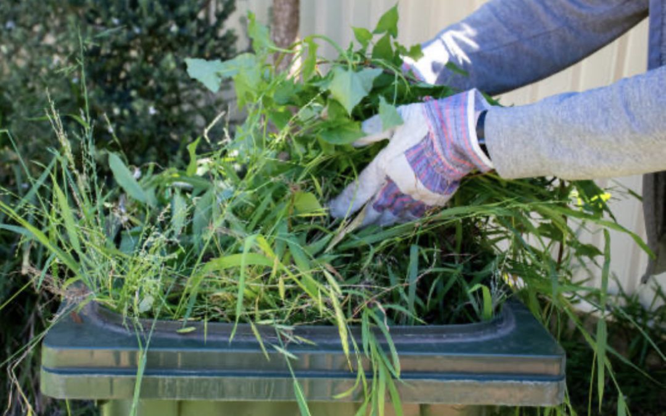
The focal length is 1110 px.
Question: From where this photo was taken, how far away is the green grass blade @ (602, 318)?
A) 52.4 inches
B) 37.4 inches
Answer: A) 52.4 inches

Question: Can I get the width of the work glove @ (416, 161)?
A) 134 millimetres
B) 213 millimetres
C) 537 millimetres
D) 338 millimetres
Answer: A) 134 millimetres

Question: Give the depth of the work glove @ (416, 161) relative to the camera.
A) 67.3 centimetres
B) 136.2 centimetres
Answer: B) 136.2 centimetres

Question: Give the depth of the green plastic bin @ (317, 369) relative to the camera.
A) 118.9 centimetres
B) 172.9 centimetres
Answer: A) 118.9 centimetres

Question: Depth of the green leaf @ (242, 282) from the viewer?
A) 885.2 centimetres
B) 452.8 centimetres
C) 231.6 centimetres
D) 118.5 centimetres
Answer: D) 118.5 centimetres

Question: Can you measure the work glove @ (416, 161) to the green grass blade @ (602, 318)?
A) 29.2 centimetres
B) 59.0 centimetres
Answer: A) 29.2 centimetres

